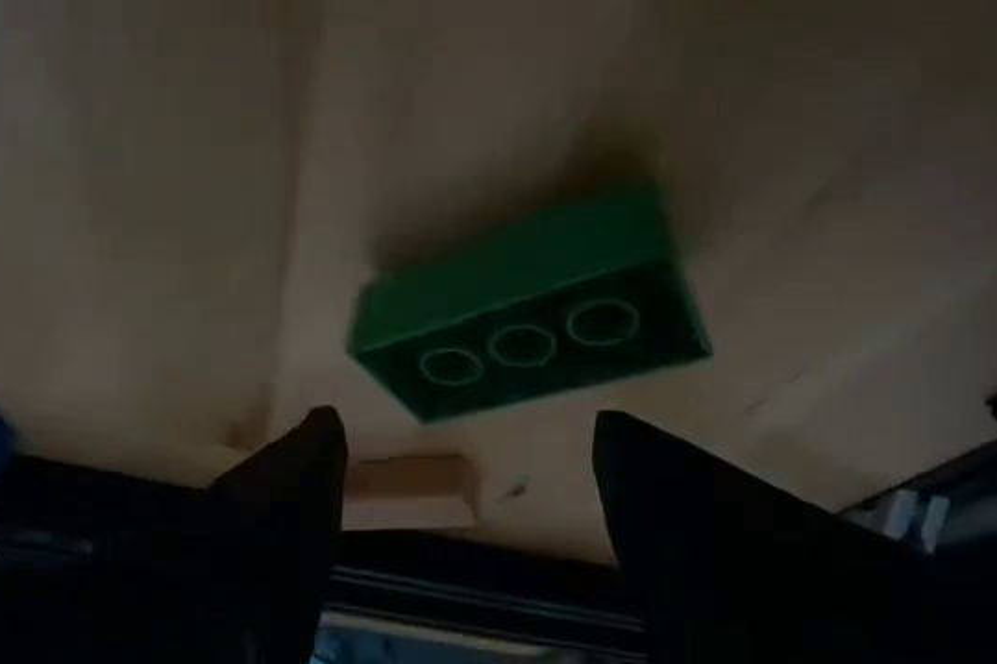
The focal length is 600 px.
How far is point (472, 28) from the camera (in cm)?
9.3
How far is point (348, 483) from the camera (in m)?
0.21
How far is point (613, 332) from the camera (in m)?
0.11
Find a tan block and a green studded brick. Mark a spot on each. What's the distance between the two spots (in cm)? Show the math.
Tan block: at (409, 489), depth ≈ 20.2 cm
Green studded brick: at (529, 317), depth ≈ 11.4 cm
Difference across the image ≈ 6.0 cm
Depth difference = 20.2 - 11.4 = 8.8 cm
Straight-line distance = sqrt(difference across the image^2 + depth difference^2) = sqrt(6.0^2 + 8.8^2) = 10.7 cm
